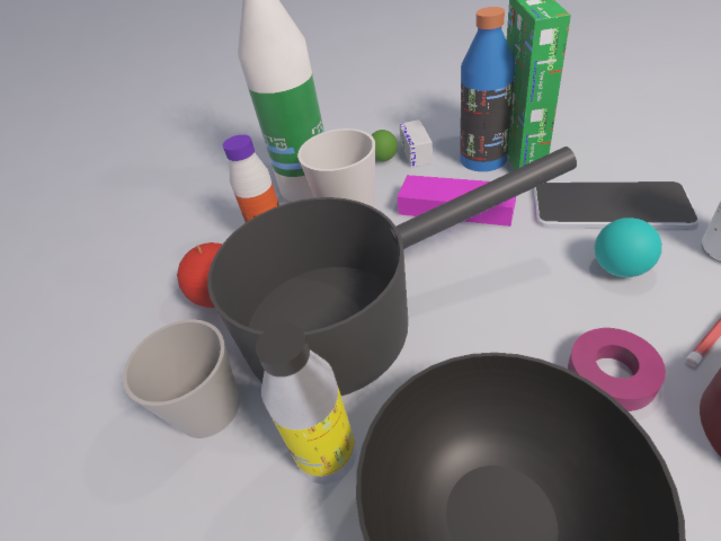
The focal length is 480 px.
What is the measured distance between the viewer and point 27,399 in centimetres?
46.7

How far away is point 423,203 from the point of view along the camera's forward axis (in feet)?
1.847

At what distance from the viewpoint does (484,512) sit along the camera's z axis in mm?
337

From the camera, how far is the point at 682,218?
19.97 inches

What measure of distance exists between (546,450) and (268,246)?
30.9 cm

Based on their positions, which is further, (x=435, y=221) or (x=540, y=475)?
(x=435, y=221)

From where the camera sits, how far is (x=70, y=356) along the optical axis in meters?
0.499

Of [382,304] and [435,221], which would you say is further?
[435,221]

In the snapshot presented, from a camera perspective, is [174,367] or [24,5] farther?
[24,5]

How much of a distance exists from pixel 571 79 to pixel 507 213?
38.2 cm

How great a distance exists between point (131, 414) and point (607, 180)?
0.577 meters

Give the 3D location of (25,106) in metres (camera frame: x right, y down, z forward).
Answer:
(-0.707, -0.346, 1.018)

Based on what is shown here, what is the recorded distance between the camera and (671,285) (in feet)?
1.500

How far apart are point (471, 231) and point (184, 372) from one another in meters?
0.336

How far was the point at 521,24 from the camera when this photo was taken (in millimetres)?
522

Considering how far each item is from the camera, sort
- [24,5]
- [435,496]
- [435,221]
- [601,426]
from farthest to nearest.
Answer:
[24,5] → [435,221] → [435,496] → [601,426]

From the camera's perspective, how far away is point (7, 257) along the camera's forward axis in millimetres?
639

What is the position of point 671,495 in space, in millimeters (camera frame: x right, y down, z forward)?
(174, 125, 269)

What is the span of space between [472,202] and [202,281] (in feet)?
0.883

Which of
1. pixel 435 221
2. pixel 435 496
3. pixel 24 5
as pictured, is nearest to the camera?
pixel 435 496

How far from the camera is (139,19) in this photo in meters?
1.375

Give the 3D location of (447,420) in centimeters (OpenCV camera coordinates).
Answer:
(6.6, 11.4, 36.5)

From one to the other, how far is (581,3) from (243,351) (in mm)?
1017
